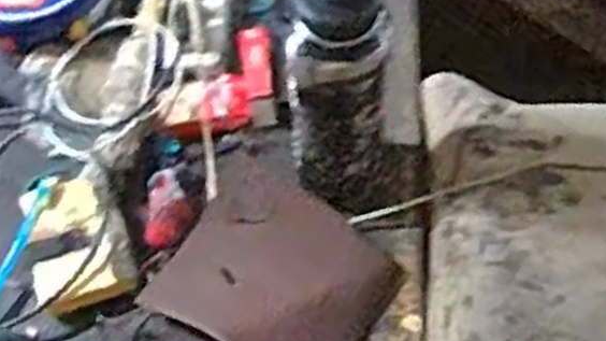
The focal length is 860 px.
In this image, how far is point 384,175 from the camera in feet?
2.880

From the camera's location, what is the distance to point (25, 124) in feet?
3.124

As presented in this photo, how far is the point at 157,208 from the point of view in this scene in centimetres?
85.9

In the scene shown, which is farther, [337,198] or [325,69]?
[337,198]

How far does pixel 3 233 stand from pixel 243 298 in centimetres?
27.3

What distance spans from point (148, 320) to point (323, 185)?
214 mm

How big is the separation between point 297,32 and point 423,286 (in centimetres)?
27.8

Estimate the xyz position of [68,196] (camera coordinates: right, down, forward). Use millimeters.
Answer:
(-239, 26, 870)

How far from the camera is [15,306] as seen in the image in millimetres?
816

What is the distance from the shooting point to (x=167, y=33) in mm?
934

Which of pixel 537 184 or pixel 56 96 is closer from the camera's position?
pixel 537 184

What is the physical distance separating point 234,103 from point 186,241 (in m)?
0.162

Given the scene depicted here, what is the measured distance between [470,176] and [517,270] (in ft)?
0.395

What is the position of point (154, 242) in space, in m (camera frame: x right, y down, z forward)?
(-0.147, 0.071, 0.843)

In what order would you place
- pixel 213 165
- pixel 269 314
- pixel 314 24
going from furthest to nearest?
pixel 213 165 → pixel 269 314 → pixel 314 24

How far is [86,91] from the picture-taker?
939 mm

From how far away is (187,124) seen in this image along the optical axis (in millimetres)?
903

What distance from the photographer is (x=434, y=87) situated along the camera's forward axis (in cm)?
93.3

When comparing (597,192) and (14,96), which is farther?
(14,96)

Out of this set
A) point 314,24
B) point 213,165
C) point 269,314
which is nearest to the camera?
point 314,24

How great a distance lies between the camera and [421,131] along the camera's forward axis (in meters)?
0.908

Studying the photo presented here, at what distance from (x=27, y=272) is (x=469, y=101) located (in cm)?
47.4

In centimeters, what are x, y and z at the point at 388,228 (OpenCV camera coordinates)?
(8.5, 5.8, 86.1)
